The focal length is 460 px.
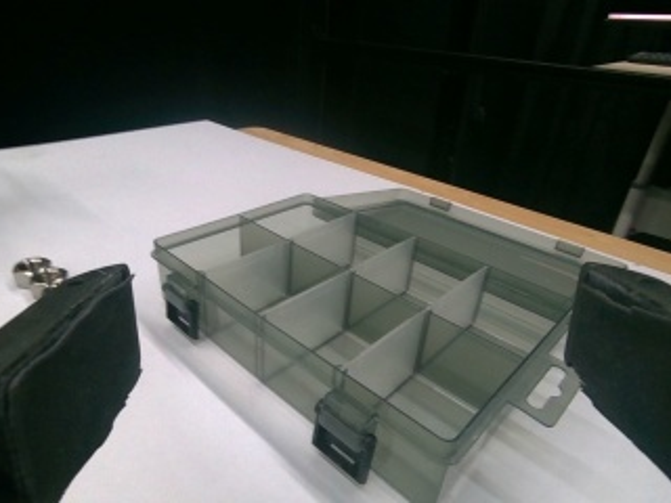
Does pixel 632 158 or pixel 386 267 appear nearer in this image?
pixel 386 267

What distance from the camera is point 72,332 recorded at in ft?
0.214

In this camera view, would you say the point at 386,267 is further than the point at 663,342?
Yes

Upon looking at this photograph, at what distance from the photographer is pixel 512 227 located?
391 mm

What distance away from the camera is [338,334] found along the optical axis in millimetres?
258

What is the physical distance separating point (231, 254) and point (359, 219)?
0.301 feet

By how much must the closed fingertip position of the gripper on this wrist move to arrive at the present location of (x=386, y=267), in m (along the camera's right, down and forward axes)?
(0.028, 0.001, 0.165)

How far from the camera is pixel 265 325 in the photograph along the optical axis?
7.75 inches

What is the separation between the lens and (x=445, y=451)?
0.147m

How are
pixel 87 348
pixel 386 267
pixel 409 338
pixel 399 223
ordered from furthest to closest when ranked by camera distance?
pixel 399 223, pixel 386 267, pixel 409 338, pixel 87 348

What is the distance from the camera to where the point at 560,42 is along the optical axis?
1674 mm

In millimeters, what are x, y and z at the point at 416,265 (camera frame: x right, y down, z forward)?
(51, 9, 295)

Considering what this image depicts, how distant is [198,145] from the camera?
56.9 centimetres

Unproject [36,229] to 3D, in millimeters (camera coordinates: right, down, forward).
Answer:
(-229, -17, 334)

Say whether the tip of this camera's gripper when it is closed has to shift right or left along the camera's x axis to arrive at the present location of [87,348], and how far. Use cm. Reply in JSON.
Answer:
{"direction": "left", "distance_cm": 4.1}

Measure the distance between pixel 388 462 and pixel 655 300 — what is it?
0.121 m

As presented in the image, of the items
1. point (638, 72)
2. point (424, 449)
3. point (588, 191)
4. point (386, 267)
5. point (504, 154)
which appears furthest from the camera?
point (504, 154)

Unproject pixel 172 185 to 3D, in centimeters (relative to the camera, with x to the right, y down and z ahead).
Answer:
(-16.0, -6.5, 44.0)

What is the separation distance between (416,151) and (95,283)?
5.352 feet

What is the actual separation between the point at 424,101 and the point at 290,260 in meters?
1.412

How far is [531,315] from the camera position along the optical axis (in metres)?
0.247

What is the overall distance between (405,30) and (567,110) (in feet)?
2.527

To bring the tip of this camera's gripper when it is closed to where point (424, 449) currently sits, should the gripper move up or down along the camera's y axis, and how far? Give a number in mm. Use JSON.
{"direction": "down", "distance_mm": 57}

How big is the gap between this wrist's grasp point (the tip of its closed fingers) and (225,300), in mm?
117

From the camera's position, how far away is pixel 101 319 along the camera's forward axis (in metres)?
0.073

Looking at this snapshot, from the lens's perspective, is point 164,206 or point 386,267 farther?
point 164,206

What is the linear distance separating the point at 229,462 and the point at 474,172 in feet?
5.694
